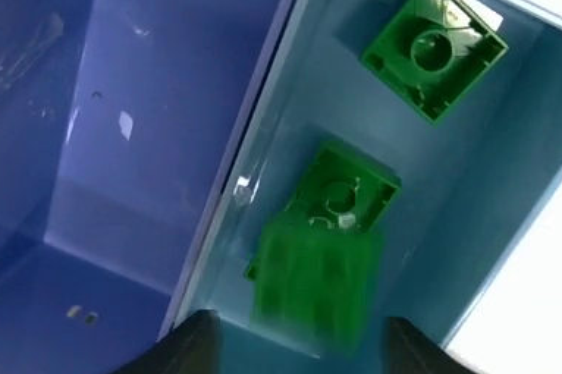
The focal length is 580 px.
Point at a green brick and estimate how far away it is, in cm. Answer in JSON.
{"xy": [435, 50], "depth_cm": 17.6}
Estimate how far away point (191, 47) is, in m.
0.201
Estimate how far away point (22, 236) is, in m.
0.222
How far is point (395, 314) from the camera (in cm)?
21.5
